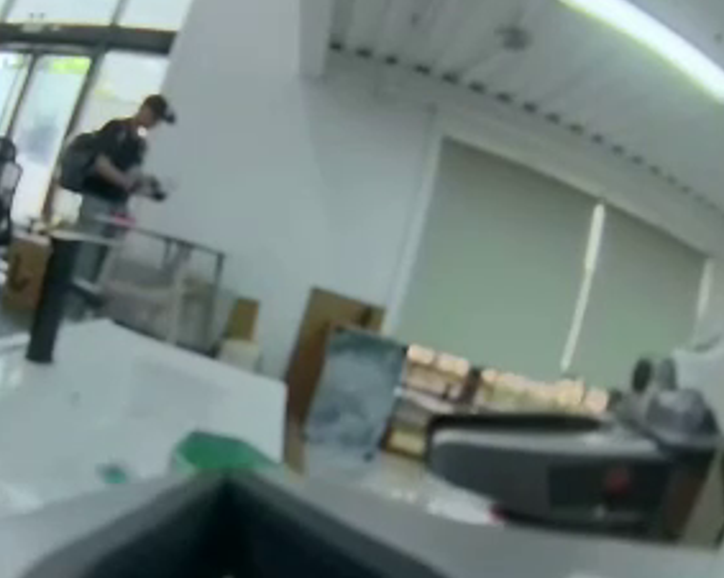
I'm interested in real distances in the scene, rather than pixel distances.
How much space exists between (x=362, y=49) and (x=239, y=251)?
1928 millimetres

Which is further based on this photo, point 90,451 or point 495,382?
point 495,382

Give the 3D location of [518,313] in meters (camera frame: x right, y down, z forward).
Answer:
(1.359, 0.208, 3.486)

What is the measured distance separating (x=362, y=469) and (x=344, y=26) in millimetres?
3048

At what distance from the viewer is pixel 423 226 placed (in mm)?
3225

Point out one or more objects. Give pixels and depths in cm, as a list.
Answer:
- cup [226, 451]: 20.7 cm

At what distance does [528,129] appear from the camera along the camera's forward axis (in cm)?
337.5

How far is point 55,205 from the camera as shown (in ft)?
8.64

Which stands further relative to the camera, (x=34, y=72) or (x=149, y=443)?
(x=34, y=72)

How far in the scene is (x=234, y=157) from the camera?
2.80m

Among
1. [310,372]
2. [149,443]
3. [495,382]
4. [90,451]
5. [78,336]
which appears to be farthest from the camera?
[495,382]

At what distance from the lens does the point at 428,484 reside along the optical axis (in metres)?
2.49

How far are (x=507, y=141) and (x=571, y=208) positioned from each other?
2.872 ft

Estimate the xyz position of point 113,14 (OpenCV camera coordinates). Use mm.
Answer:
(-2185, -2760, 2700)

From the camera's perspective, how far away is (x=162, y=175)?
265.5 cm

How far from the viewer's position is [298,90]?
9.524ft

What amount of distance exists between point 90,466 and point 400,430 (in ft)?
9.22

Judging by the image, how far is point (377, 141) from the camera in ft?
10.10
